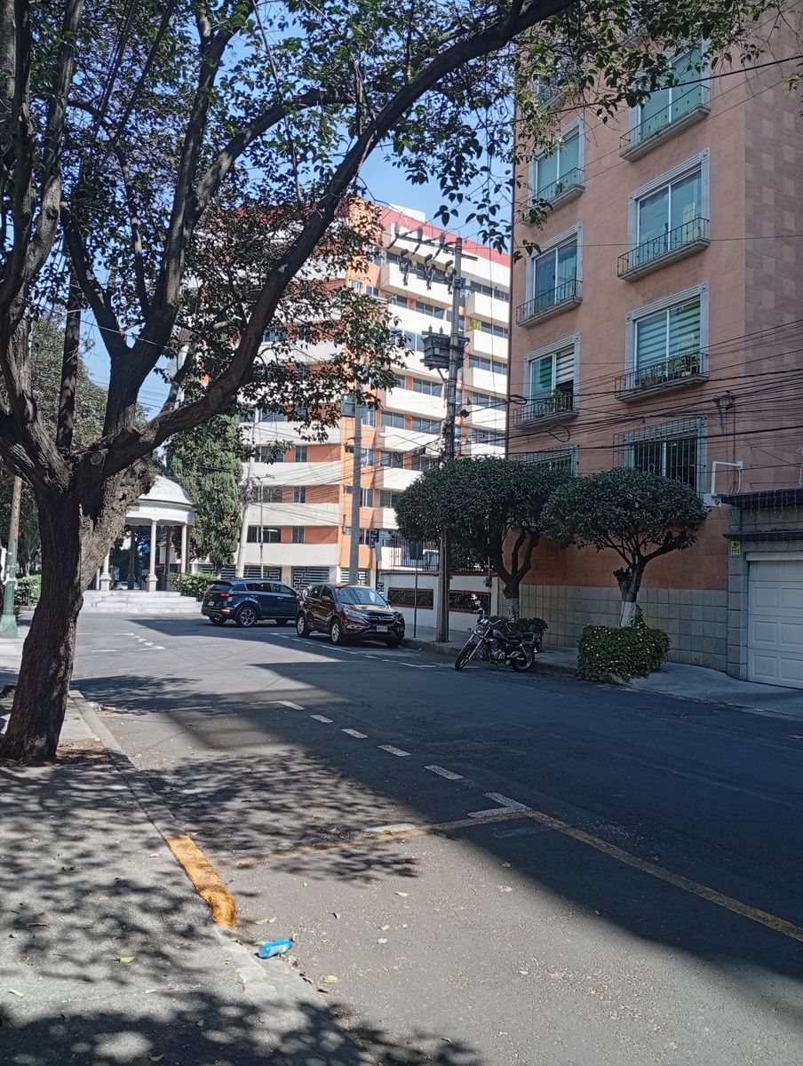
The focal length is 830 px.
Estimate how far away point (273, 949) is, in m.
3.522
